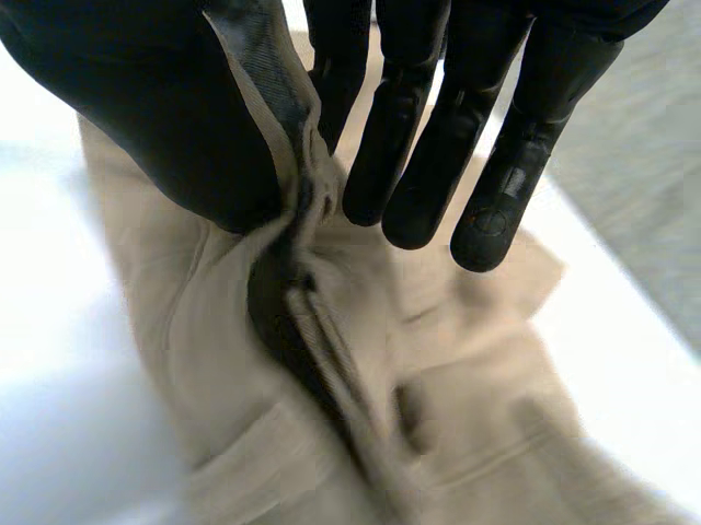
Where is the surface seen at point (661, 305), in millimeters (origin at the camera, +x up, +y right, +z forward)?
(-68, 455, 619)

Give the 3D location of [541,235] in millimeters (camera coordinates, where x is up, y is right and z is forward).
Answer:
(27, 226, 499)

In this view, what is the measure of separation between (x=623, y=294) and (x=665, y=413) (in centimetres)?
19.8

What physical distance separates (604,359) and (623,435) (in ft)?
0.263

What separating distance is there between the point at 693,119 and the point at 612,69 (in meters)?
0.141

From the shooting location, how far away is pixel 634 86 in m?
0.640

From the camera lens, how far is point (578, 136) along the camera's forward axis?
696mm

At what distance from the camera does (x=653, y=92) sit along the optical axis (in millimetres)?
623

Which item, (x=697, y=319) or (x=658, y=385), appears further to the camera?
(x=697, y=319)

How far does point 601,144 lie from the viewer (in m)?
0.673

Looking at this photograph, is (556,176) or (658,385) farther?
(556,176)

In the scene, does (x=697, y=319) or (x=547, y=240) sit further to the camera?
(x=697, y=319)

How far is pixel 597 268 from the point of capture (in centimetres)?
55.8

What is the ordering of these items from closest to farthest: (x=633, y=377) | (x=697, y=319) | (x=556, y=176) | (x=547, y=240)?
(x=633, y=377) → (x=547, y=240) → (x=697, y=319) → (x=556, y=176)

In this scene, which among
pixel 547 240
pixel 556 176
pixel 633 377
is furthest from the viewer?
pixel 556 176

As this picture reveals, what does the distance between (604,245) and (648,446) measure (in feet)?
1.325

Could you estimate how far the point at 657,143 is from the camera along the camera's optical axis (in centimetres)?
62.0

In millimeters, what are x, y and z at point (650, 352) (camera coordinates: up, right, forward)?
(-105, 340, 479)

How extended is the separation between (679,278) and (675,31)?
350mm

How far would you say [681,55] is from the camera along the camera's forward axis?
599mm

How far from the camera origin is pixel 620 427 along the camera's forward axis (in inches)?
13.04

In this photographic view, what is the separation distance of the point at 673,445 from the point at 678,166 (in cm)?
42.1

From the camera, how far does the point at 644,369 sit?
0.434 metres
